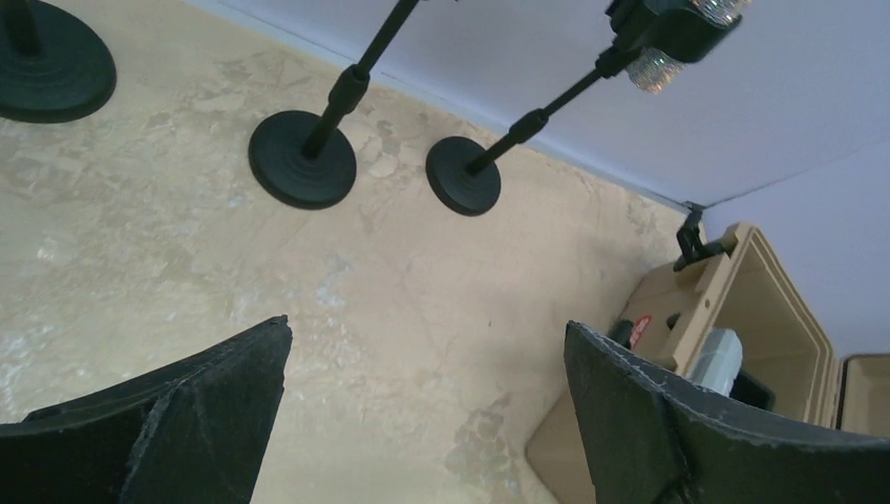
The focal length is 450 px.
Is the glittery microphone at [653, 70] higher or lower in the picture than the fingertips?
Higher.
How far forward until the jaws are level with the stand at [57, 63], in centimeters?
27.8 centimeters.
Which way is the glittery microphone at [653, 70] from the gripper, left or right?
Right.
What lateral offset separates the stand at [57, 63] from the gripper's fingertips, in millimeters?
Left by 312 millimeters.
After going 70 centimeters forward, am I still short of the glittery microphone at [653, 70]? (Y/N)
N.
